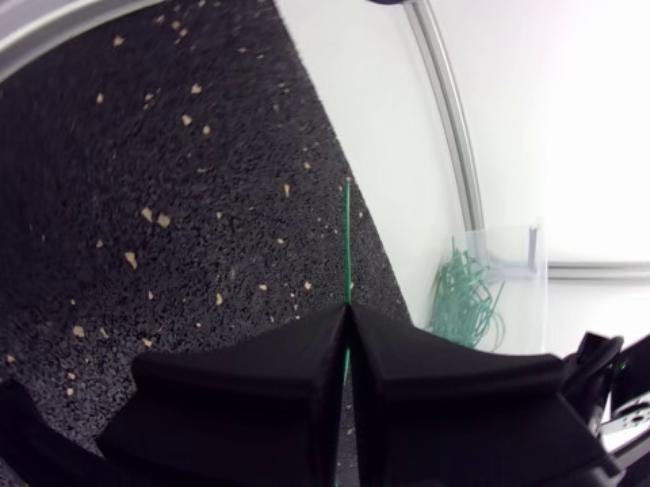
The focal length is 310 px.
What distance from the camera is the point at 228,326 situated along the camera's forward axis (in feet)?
0.499

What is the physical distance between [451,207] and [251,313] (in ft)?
1.607

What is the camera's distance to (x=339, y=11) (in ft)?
0.783

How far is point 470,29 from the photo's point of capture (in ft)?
1.268

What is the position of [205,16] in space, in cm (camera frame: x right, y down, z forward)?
(-6.9, -12.1, 12.5)

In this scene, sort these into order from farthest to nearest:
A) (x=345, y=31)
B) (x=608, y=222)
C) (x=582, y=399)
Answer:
(x=608, y=222) > (x=345, y=31) > (x=582, y=399)

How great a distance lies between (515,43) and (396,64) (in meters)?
0.250

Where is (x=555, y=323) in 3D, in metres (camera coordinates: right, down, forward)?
(0.524, 0.196, 0.546)

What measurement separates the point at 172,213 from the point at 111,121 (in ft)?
0.166

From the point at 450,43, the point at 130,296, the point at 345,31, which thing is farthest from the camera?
the point at 450,43

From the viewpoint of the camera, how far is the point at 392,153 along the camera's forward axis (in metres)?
0.329

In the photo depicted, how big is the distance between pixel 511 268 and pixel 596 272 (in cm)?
40.3

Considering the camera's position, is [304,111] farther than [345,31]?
No

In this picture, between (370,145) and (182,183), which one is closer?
(182,183)

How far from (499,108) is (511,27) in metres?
0.161

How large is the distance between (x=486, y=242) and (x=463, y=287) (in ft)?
0.337

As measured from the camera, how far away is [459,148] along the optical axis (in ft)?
1.737

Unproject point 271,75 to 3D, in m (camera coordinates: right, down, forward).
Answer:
(-0.035, -0.103, 0.168)

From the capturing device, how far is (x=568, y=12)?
26.6 cm

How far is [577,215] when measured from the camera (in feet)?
1.665

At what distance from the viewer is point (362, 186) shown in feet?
0.913

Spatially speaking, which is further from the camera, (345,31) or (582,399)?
(345,31)

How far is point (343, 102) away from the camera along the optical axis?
250 millimetres
